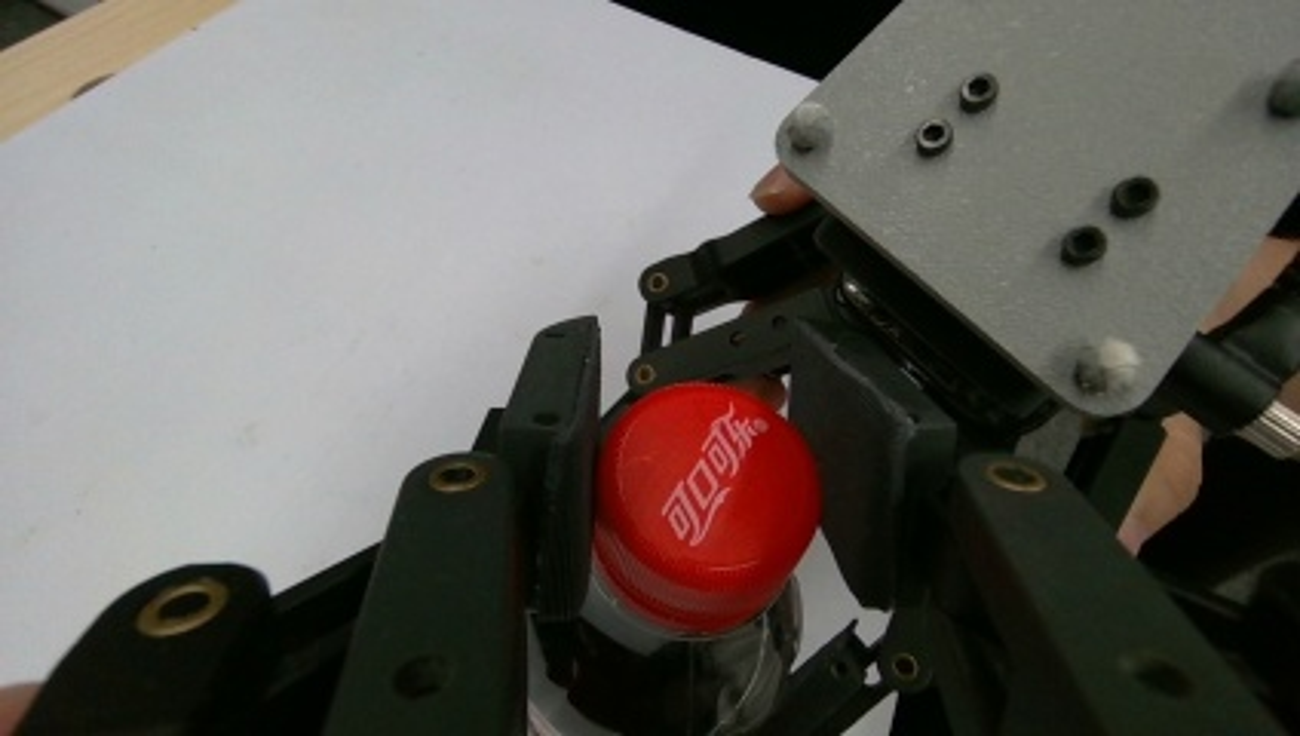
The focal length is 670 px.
- Is the red cap's width under 2 centimeters?
= no
- What depth does the camera see the red cap at? I need it in centimeters.
= 9.0
